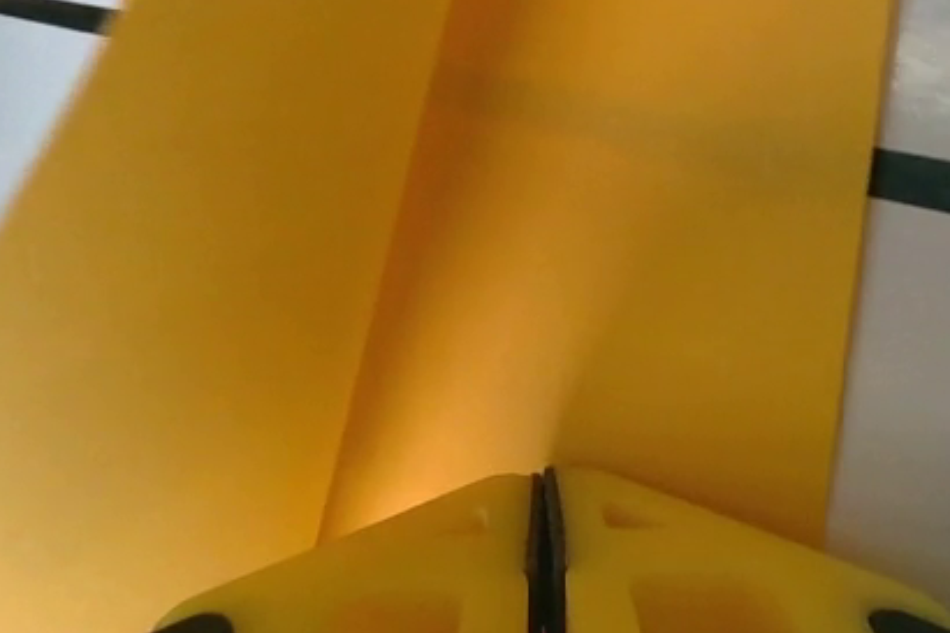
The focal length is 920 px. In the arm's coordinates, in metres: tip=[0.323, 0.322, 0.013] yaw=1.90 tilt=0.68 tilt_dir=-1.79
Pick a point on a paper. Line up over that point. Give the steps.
Paper: pixel (668, 33)
Going straight down, the gripper lands at: (559, 510)
Error right in the image ≈ 0.013 m
Error up in the image ≈ 0.048 m
Image right, in the arm's axes = (cos(yaw), sin(yaw)) = (cos(1.90), sin(1.90)) = (-0.323, 0.946)
Image up, in the arm's axes = (-sin(yaw), cos(yaw)) = (-0.946, -0.323)
Move = error right * image right + error up * image up = 0.013 * (-0.323, 0.946) + 0.048 * (-0.946, -0.323) = (-0.050, -0.003) m
New position = tip + move = (0.323, 0.322) + (-0.050, -0.003) = (0.273, 0.319) m
Distance to move = sqrt((-0.050)^2 + (-0.003)^2) = 0.050 m
Lined up before the move (within 0.02 m)? 0.050 >= 0.02, so no
